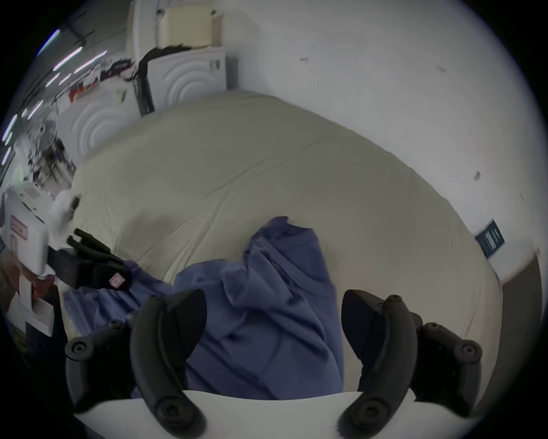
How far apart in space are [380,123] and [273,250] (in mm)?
734

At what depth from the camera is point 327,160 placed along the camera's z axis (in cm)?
38.4

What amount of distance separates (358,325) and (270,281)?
0.099m

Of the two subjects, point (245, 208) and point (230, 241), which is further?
point (245, 208)

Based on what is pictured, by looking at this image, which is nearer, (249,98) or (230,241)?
(230,241)

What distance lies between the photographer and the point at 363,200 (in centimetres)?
31.1

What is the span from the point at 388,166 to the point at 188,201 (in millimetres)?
580

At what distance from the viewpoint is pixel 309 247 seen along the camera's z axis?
21.8cm

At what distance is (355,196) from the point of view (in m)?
0.315

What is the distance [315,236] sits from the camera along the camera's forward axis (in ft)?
0.752

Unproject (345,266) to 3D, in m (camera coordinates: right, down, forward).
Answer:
(0.108, 0.071, 0.224)

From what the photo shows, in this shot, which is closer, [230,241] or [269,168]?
[230,241]

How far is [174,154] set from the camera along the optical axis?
0.346m

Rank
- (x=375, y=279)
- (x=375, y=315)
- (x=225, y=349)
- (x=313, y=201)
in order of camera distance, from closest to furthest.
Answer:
1. (x=375, y=315)
2. (x=225, y=349)
3. (x=375, y=279)
4. (x=313, y=201)

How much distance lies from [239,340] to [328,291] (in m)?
0.122

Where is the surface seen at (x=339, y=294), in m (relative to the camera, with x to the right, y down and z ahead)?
(0.091, 0.104, 0.199)

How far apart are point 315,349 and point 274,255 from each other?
12.4 centimetres

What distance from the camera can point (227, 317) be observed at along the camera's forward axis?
0.135 m

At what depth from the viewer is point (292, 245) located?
0.220 m

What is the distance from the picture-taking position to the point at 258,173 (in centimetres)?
32.1

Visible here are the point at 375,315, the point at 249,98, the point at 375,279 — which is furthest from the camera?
the point at 249,98

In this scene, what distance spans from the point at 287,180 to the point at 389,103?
625mm

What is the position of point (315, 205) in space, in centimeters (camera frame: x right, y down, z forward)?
(7.5, -2.6, 28.7)
